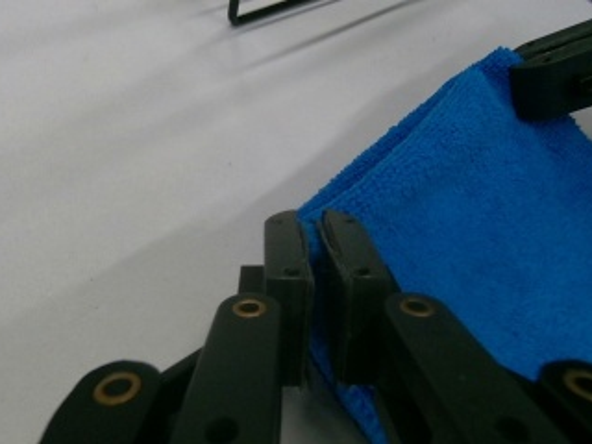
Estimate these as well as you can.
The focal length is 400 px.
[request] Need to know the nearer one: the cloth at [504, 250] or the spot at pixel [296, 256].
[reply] the spot at pixel [296, 256]
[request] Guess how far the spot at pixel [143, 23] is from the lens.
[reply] 0.165 m
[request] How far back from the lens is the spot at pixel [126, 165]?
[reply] 0.129 m
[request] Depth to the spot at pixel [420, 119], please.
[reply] 0.144 m
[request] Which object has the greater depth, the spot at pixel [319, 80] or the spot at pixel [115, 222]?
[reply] the spot at pixel [319, 80]
